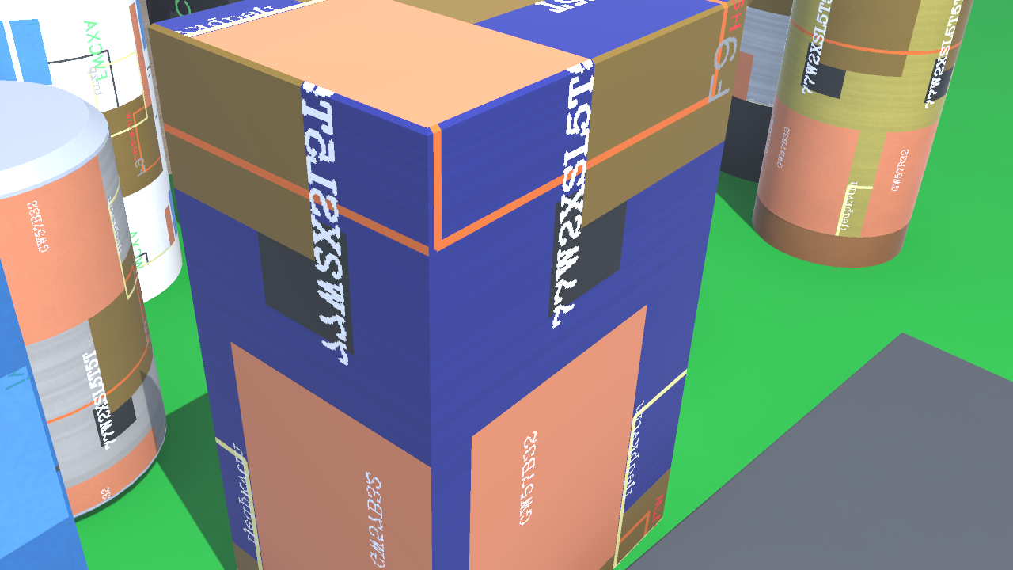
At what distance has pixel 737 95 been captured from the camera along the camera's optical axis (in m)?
0.474

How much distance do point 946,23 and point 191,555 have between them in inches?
12.60

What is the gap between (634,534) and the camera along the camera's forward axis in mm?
278

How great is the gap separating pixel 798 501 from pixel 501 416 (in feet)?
0.378

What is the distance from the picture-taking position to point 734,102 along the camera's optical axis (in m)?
0.477

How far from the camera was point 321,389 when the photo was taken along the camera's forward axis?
0.632 feet

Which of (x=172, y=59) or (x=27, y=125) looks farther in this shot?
(x=27, y=125)

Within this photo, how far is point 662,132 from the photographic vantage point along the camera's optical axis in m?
0.201

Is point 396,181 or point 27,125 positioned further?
point 27,125

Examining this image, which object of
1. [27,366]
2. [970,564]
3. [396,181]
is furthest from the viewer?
[970,564]

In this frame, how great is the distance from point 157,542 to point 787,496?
0.580 ft

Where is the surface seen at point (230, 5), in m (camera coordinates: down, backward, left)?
(-0.054, -0.191, 0.053)

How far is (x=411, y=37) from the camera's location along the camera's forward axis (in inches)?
7.02

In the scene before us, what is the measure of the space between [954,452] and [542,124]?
0.189 meters

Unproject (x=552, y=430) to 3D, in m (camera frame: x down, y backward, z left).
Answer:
(0.031, -0.212, -0.010)

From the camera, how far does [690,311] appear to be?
9.82 inches

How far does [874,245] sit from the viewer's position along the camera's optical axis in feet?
1.367

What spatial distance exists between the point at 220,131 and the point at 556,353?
0.078 m

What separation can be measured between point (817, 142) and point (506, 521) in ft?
0.823

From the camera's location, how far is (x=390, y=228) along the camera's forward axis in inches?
6.23

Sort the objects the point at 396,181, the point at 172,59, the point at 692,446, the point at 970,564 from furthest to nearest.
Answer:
the point at 692,446 → the point at 970,564 → the point at 172,59 → the point at 396,181

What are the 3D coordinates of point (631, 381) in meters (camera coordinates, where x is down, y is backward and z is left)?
(0.023, -0.236, -0.030)

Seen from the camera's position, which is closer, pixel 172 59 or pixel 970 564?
pixel 172 59
